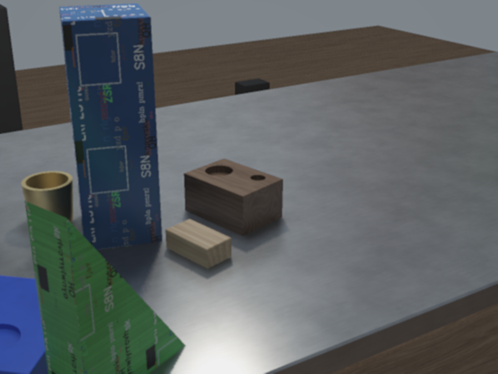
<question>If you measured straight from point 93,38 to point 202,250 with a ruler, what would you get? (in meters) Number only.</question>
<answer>0.244</answer>
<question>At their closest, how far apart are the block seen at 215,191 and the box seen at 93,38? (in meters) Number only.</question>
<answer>0.041</answer>
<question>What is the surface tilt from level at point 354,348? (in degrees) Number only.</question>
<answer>90</answer>
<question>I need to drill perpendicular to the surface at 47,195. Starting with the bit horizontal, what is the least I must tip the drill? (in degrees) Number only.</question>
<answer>3</answer>
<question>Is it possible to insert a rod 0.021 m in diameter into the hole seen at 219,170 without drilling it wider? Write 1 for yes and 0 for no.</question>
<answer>1</answer>
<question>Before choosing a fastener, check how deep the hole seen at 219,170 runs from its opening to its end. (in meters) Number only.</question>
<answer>0.010</answer>
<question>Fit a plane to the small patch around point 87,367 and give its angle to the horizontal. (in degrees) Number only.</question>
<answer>89</answer>
